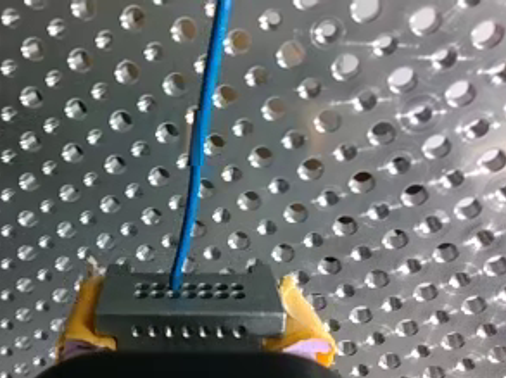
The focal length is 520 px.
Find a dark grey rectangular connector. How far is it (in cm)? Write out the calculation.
Position in the image: (221, 315)
Edge pixels: (97, 308), (282, 308)
Span in the image = 282 - 97 = 185 px
Physical span ≈ 4.1 cm
Distance = focal length × physical span / span in the image = 520 × 4.1 / 185 = 11.5 cm
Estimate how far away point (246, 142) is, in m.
0.21
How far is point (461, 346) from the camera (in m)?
0.23
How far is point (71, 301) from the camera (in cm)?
27.0
